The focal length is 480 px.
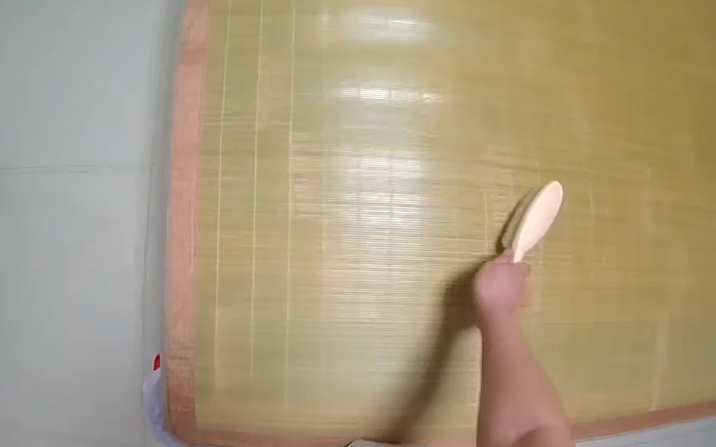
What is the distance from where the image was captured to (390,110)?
2.362ft

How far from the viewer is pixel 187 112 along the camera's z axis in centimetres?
68.3

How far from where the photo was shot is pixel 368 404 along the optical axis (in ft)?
2.223

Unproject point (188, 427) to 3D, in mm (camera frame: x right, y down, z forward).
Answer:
(-251, 310, 651)

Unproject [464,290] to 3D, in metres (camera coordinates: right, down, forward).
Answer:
(0.164, 0.099, 0.716)

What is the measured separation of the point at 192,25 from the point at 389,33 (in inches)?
12.23

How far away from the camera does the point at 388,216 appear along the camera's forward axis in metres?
0.712

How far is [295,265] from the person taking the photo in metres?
0.684

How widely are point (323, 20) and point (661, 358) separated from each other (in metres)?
0.852

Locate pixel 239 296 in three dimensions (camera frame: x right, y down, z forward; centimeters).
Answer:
(-16.9, 10.5, 66.9)

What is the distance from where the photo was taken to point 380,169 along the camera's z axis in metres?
0.715

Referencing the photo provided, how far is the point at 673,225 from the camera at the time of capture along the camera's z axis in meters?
0.768

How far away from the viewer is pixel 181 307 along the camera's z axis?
0.646m

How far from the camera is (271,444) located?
2.190ft
